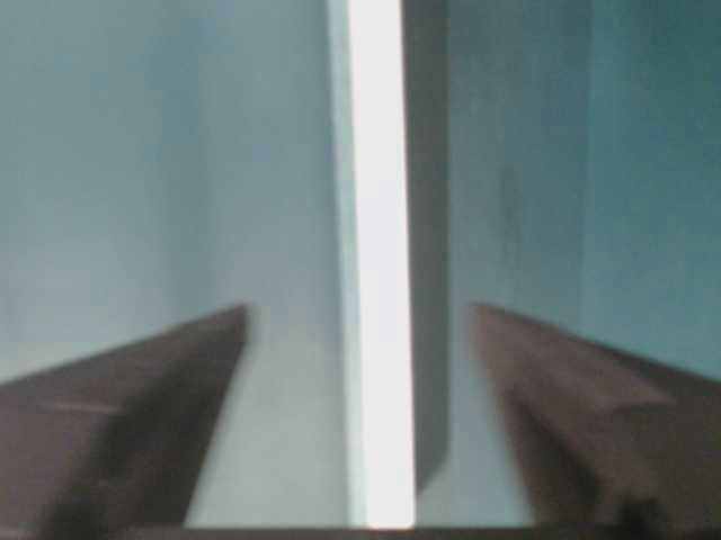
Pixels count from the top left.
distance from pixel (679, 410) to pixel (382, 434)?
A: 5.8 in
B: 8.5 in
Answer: B
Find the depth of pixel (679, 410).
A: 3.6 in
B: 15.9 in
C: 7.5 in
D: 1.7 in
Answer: A
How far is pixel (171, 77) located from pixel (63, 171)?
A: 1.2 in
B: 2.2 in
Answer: B
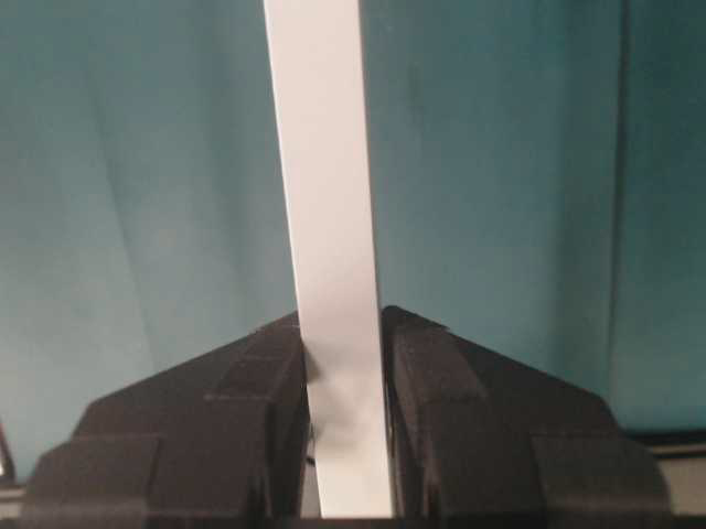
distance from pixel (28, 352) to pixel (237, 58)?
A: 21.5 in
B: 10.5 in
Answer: B
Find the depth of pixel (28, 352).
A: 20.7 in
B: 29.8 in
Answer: A
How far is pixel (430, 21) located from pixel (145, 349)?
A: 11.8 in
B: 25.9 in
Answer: A
